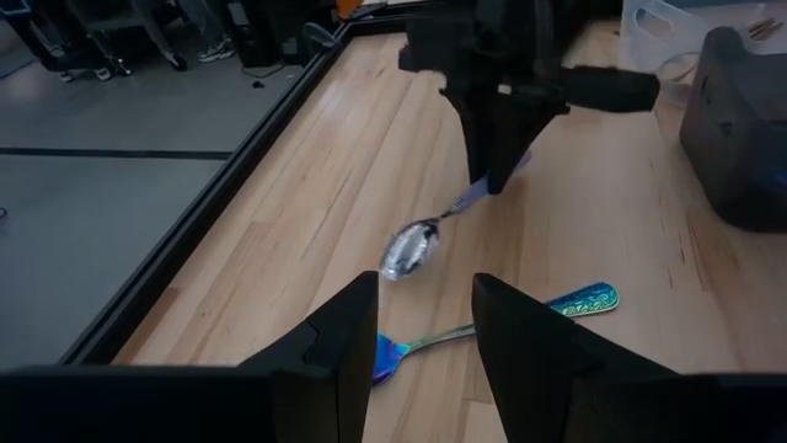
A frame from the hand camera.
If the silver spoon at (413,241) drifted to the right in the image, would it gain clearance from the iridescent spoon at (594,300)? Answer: no
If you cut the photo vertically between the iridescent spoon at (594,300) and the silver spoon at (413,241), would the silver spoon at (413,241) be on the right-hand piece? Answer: no
